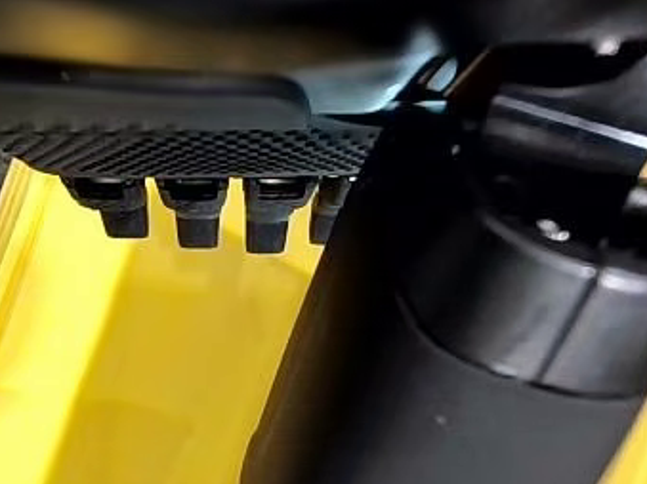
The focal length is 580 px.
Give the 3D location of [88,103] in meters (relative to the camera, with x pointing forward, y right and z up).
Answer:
(0.059, -0.025, 0.015)

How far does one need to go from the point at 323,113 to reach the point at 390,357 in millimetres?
28

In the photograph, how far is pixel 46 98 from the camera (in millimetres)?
58

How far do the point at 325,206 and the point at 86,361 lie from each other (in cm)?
34.0

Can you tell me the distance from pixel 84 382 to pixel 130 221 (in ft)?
1.080

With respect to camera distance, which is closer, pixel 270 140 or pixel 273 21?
pixel 273 21

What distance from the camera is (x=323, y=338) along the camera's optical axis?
67 mm

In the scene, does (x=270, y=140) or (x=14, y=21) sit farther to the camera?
(x=270, y=140)

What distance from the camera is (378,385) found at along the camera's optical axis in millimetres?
60

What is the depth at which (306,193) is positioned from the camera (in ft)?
0.502

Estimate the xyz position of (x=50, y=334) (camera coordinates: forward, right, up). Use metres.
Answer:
(0.406, -0.205, -0.070)

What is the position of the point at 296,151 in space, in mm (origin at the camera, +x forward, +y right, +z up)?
(85, -4, 13)

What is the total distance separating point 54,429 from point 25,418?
0.026 metres

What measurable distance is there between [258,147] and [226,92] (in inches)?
1.02

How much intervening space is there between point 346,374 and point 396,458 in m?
0.010

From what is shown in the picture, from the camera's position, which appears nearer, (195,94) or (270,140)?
(195,94)

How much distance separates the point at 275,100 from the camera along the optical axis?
0.060 metres

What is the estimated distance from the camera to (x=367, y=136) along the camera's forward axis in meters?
0.079

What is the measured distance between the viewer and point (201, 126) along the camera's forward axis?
0.220 ft

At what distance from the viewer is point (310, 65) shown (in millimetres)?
56

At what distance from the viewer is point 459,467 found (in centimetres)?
6.2

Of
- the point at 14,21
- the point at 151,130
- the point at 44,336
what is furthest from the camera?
the point at 44,336

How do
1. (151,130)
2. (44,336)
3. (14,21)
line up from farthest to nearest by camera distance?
(44,336) > (151,130) > (14,21)
